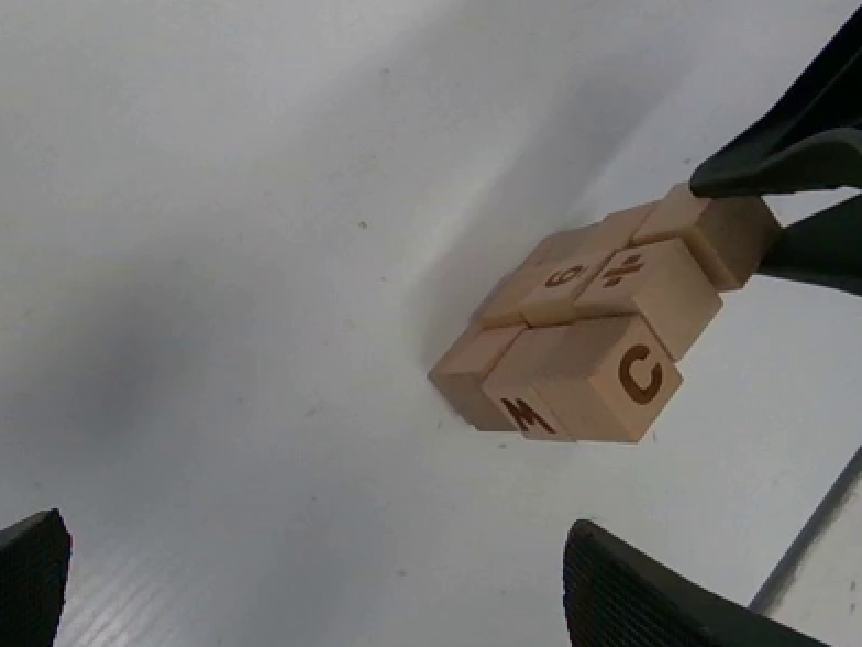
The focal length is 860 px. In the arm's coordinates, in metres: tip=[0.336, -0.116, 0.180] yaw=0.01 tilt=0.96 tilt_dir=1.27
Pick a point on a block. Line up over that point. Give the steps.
Block: pixel (658, 282)
Where the gripper would land: (134, 481)
Offset right in the picture ≈ 0.147 m
Offset up in the picture ≈ 0.068 m
Picture right, in the arm's axes = (cos(yaw), sin(yaw)) = (cos(0.01), sin(0.01)) = (1.000, 0.010)
Picture up, in the arm's axes = (-sin(yaw), cos(yaw)) = (-0.010, 1.000)
Move = offset right · picture right + offset up · picture up = 0.147 · (1.000, 0.010) + 0.068 · (-0.010, 1.000) = (0.146, 0.069) m
New position = tip + move = (0.336, -0.116) + (0.146, 0.069) = (0.482, -0.047) m
Length of the move = √(0.146² + 0.069²) = 0.161 m
Lined up to begin with (within 0.02 m)? 0.161 ≥ 0.02, so no
